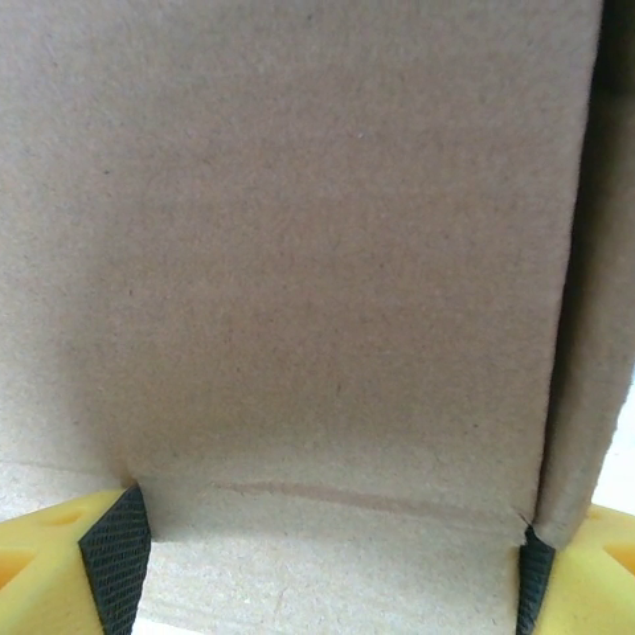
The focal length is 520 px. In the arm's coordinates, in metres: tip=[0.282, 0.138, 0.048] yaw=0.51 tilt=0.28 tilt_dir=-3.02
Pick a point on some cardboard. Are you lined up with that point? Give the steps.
Cardboard: pixel (232, 254)
Where the gripper would land: (318, 515)
Offset right in the image ≈ -0.007 m
Offset up in the image ≈ 0.051 m
Image right, in the arm's axes = (cos(yaw), sin(yaw)) = (cos(0.51), sin(0.51)) = (0.873, 0.488)
Image up, in the arm's axes = (-sin(yaw), cos(yaw)) = (-0.488, 0.873)
Move = offset right · image right + offset up · image up = -0.007 · (0.873, 0.488) + 0.051 · (-0.488, 0.873) = (-0.031, 0.041) m
Goal = tip + move = (0.282, 0.138) + (-0.031, 0.041) = (0.251, 0.179) m
Length of the move = √((-0.031)² + 0.041²) = 0.051 m
Lined up (within 0.02 m)? 0.051 ≥ 0.02, so no
